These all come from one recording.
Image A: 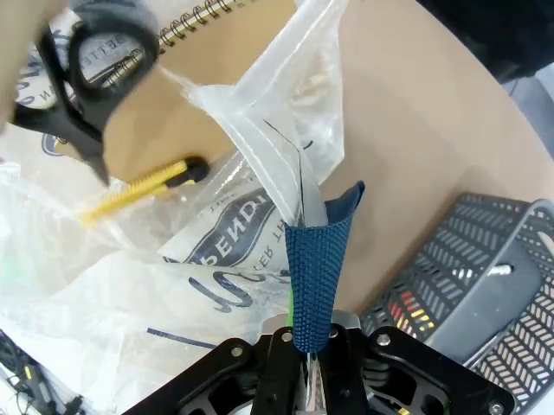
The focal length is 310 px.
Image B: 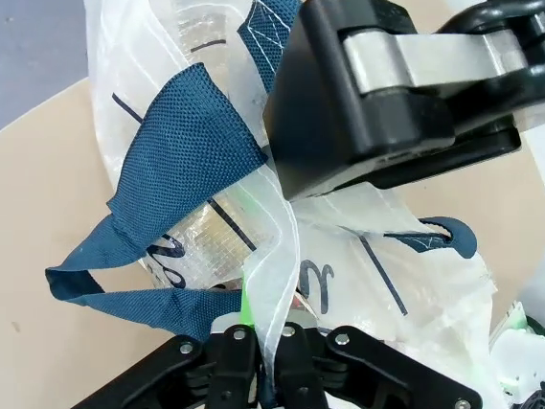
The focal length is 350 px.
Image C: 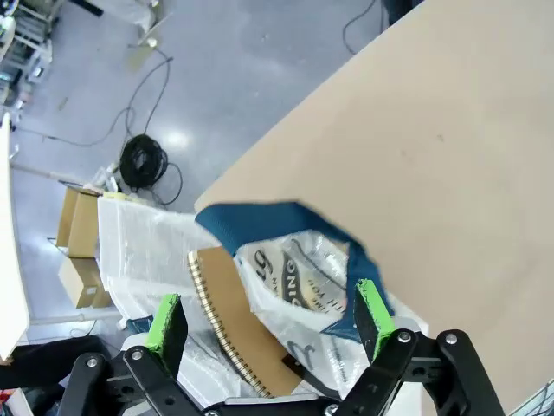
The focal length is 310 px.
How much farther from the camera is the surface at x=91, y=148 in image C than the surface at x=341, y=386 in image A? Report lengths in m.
2.111
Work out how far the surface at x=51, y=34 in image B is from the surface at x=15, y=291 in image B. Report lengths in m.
1.386
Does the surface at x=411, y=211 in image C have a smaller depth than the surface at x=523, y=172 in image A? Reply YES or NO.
NO.
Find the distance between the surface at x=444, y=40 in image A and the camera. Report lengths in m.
0.272
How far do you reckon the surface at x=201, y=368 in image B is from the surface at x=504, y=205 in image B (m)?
0.561
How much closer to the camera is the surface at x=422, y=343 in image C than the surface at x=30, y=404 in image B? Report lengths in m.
0.165
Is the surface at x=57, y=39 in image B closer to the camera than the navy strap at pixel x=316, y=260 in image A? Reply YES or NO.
NO.
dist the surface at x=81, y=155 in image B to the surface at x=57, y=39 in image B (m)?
1.285
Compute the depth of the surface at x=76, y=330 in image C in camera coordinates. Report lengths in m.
2.068
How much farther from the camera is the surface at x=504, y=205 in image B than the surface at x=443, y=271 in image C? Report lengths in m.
0.108
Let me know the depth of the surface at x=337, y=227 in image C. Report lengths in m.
0.441
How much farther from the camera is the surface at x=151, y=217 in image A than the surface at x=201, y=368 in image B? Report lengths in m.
0.205
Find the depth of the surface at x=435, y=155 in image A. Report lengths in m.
0.299
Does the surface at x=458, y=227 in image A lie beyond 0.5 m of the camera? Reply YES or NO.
NO.
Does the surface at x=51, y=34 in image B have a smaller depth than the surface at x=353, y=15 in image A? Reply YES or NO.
NO.
